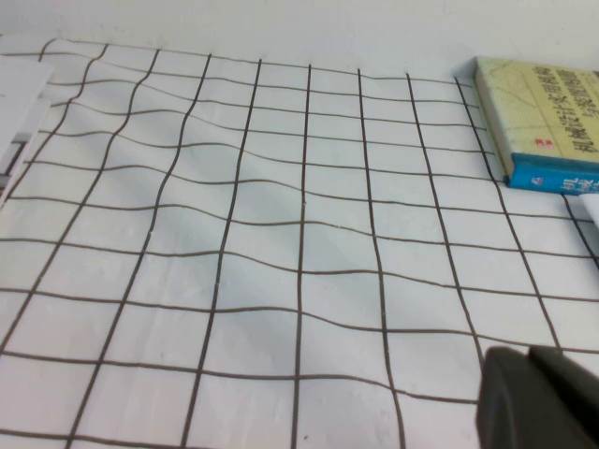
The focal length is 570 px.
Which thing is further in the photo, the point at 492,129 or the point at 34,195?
the point at 492,129

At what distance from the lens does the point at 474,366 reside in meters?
0.295

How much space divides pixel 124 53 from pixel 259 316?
329 millimetres

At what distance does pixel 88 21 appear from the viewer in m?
0.521

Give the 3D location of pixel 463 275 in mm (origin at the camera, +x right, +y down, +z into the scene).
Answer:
(101, 24, 346)

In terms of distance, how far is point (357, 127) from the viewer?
1.526 feet

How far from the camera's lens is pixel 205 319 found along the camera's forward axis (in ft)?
0.985

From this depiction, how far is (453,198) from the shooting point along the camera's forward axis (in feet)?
1.322

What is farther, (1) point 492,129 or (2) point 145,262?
(1) point 492,129

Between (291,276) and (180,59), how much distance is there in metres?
0.289

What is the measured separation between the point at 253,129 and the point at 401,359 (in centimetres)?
23.2

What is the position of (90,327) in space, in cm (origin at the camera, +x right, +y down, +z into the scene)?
(-10.5, 4.6, 28.9)

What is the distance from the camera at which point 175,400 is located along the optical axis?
0.866 feet

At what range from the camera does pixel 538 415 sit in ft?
0.290

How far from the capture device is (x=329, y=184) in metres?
0.402

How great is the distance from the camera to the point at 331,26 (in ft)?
1.704

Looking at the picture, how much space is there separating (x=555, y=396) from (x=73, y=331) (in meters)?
0.248

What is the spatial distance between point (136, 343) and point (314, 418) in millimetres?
96

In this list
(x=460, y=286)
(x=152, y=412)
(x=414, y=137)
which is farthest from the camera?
(x=414, y=137)

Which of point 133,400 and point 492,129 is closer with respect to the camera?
point 133,400

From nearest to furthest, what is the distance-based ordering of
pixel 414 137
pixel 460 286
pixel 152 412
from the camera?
pixel 152 412 < pixel 460 286 < pixel 414 137

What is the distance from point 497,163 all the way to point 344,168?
12.1cm

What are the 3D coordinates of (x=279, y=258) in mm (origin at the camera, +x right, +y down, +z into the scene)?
(-11, 13, 339)
